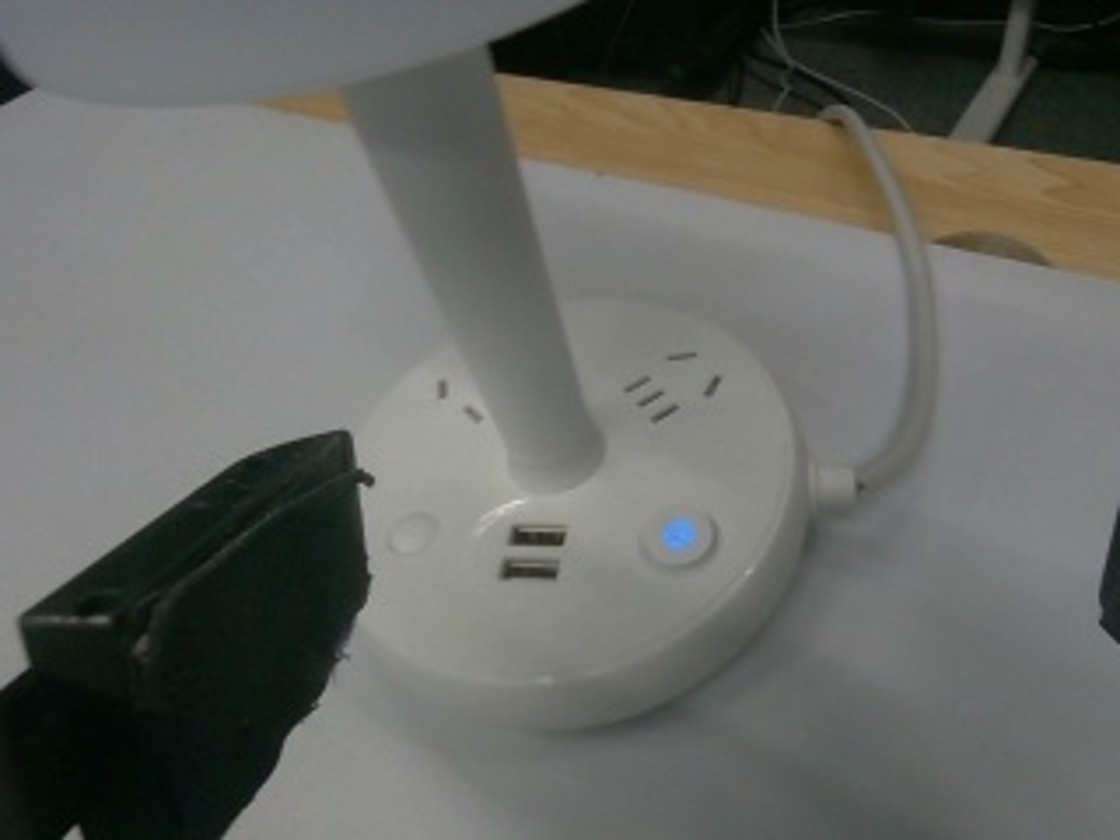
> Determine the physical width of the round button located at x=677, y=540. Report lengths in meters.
0.016 meters
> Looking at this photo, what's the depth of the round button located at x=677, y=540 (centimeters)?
16.3 centimeters
